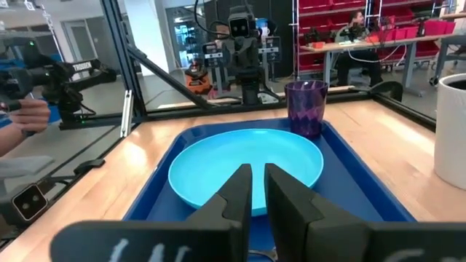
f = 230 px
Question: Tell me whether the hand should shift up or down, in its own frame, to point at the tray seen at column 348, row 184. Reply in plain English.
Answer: For pointing at the tray seen at column 348, row 184, the required vertical shift in the end effector's frame is down.

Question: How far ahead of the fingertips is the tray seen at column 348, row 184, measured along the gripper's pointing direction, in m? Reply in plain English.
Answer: The axial distance from the jaws to the tray seen at column 348, row 184 is 0.207 m.

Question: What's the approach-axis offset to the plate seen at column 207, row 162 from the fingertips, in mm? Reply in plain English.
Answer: The forward distance from the fingertips along the gripper's pointing direction to the plate seen at column 207, row 162 is 292 mm.

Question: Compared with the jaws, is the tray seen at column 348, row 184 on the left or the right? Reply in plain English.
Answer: Compared with the jaws, the tray seen at column 348, row 184 is off to the right.

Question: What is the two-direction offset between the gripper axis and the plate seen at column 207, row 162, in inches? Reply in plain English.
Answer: The alignment correction needed for the plate seen at column 207, row 162 in the end effector's frame is 2.4 in to the left and 5.9 in down.

